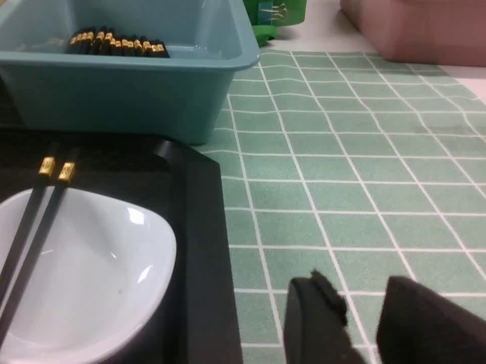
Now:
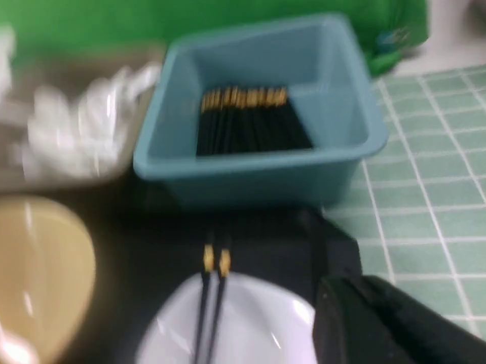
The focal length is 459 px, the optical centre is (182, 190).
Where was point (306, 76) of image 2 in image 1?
[186, 34]
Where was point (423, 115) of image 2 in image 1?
[292, 80]
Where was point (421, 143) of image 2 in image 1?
[288, 101]
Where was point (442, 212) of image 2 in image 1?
[304, 157]
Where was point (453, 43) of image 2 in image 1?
[323, 34]
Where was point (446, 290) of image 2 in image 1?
[307, 224]
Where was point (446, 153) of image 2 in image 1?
[311, 112]
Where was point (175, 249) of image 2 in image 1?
[9, 166]
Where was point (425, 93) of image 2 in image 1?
[296, 64]
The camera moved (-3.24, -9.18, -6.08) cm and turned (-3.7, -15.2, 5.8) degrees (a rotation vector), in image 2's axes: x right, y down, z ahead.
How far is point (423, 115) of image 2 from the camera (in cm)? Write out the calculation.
Match in image 1: (292, 80)
Lens distortion: small
Without the rotation = (292, 80) rotated by (3.7, 15.2, -5.8) degrees = (421, 16)
Disparity in y = 16 − 115 = -99 px
Pixels from centre = 16 − 190 = -174 px
Depth = (focal length × move down − pixels from centre × move ahead) / disparity = (459 × (-9.18) − (-174) × (-6.08)) / (-99) = (-4213.62 − 1057.92) / (-99) = -5271.54 / (-99) = 53.2 cm
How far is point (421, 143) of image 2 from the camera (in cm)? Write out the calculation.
Match in image 1: (288, 101)
Lens distortion: small
Without the rotation = (288, 101) rotated by (3.7, 15.2, -5.8) degrees = (418, 40)
Disparity in y = 40 − 143 = -103 px
Pixels from centre = 40 − 190 = -150 px
Depth = (focal length × move down − pixels from centre × move ahead) / disparity = (459 × (-9.18) − (-150) × (-6.08)) / (-103) = (-4213.62 − 912) / (-103) = -5125.62 / (-103) = 49.8 cm
